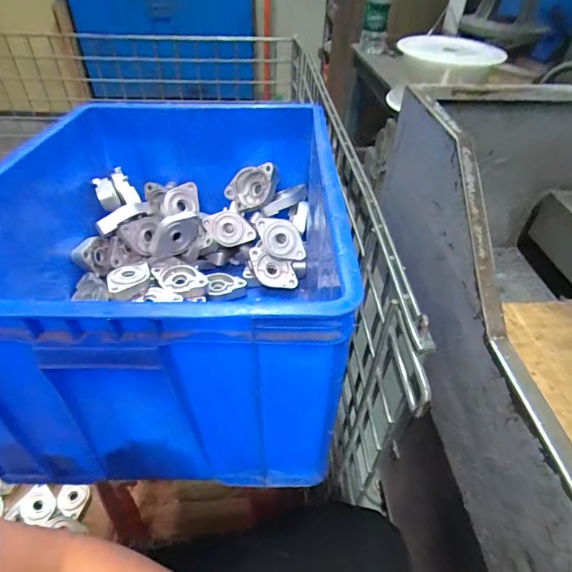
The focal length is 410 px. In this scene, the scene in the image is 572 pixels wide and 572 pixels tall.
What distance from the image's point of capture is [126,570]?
30.1 centimetres

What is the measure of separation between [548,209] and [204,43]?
974 millimetres

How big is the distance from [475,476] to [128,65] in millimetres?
1123

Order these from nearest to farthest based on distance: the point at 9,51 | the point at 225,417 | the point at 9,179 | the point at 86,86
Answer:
the point at 225,417 < the point at 9,179 < the point at 9,51 < the point at 86,86

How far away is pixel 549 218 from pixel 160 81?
0.98m

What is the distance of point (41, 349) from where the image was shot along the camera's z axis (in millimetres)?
317

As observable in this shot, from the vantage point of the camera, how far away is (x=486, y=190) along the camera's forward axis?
60.7cm

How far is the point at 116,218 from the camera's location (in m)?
0.69

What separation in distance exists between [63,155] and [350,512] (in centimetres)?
66.2

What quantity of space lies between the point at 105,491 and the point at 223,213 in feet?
1.64

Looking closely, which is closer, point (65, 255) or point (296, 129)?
point (65, 255)

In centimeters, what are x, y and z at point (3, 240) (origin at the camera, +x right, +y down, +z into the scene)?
(-44.8, -7.2, 64.3)

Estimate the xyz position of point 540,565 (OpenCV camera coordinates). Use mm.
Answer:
(170, 187, 271)

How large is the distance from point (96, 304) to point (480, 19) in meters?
1.82

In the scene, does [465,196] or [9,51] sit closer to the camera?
[465,196]

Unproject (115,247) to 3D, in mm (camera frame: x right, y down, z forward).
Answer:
(-292, -67, 695)

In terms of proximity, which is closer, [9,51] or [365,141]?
[9,51]

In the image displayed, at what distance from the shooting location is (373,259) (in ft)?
1.43

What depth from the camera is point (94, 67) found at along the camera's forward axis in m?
1.06

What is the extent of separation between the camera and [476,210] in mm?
362

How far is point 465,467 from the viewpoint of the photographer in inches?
14.48

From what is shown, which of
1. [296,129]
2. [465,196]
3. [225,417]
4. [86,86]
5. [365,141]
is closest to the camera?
[465,196]

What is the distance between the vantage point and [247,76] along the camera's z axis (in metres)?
1.18
